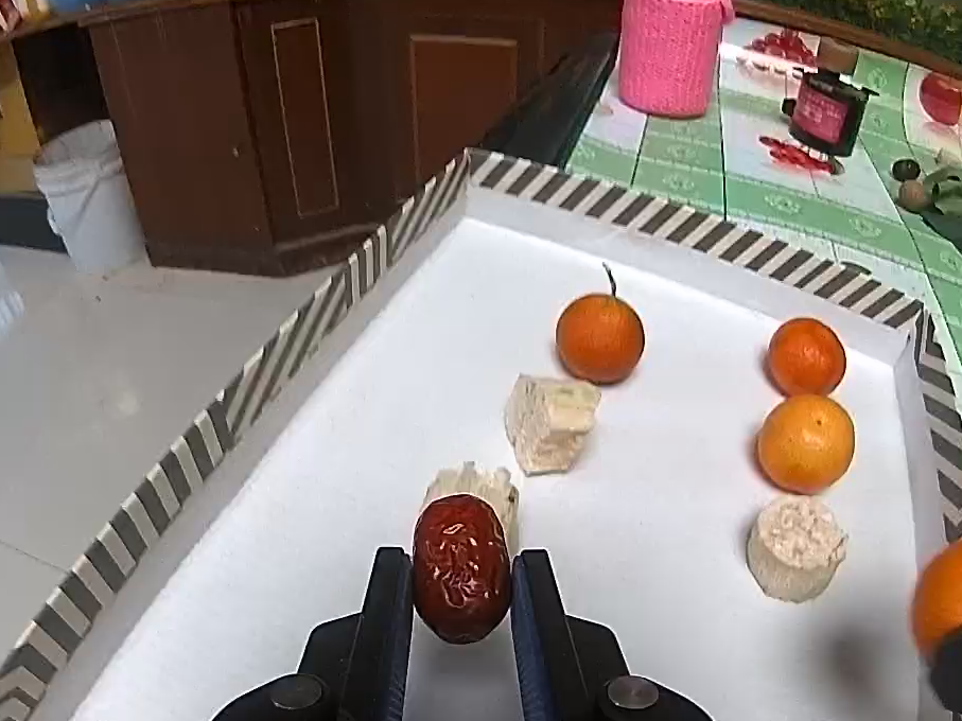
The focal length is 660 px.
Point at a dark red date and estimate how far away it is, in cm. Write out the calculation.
Pixel: (462, 573)
Edge pixels: (459, 494), (463, 642)
Size in pixels = √((463 - 459)² + (642 - 494)²) = 148 px
Actual size ≈ 2.8 cm
Depth = focal length × actual size / size in pixels = 660 × 2.8 / 148 = 12.5 cm
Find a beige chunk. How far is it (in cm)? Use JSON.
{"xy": [551, 415], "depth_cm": 18.3}
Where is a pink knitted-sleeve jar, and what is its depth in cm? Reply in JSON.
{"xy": [668, 36], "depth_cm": 40.0}
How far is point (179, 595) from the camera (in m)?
0.16
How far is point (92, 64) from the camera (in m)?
1.51
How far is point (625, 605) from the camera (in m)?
0.17
